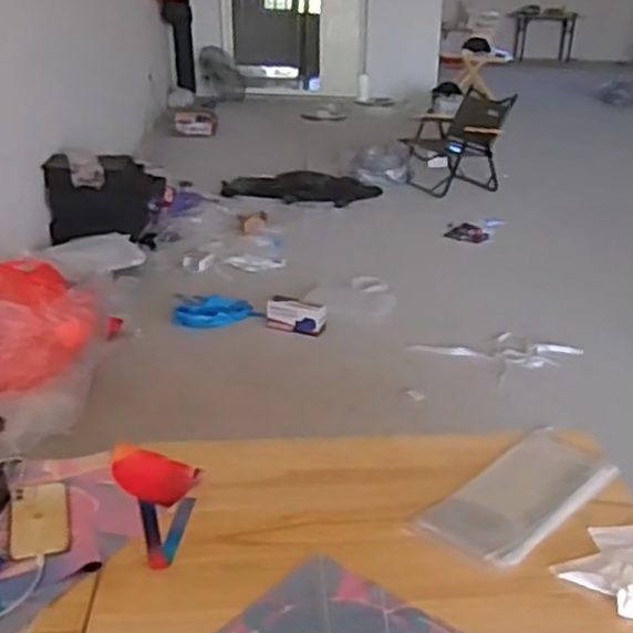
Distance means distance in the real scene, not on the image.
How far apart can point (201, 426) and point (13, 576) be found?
127.8 cm

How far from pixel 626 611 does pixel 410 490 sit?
34.6 centimetres

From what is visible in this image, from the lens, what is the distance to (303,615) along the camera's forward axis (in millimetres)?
921

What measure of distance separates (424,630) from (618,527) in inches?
13.59

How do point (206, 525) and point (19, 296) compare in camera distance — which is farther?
point (19, 296)

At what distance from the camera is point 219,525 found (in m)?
1.063

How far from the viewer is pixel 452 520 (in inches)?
41.70

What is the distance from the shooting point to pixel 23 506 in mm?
1092

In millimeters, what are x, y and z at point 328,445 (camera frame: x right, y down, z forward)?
(20, 216, 1272)

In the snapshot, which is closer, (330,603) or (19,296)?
(330,603)

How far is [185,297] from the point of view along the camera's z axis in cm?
293.1

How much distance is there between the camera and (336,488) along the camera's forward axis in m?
1.145

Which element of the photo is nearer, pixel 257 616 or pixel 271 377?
pixel 257 616

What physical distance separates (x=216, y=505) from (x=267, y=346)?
1.546 meters

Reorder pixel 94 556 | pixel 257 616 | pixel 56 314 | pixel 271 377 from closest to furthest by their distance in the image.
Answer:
pixel 257 616 < pixel 94 556 < pixel 56 314 < pixel 271 377

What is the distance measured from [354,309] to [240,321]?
44.4 centimetres

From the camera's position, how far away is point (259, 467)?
1.193 metres

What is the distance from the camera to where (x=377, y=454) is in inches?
49.02

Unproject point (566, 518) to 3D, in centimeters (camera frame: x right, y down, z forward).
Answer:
(35.2, 28.6, 104.9)

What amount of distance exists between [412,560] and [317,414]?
1358 millimetres

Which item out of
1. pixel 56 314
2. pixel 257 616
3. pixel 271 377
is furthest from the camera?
pixel 271 377

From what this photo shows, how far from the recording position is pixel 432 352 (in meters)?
2.576

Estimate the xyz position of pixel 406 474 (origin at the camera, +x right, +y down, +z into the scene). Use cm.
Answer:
(14.1, 24.6, 117.8)
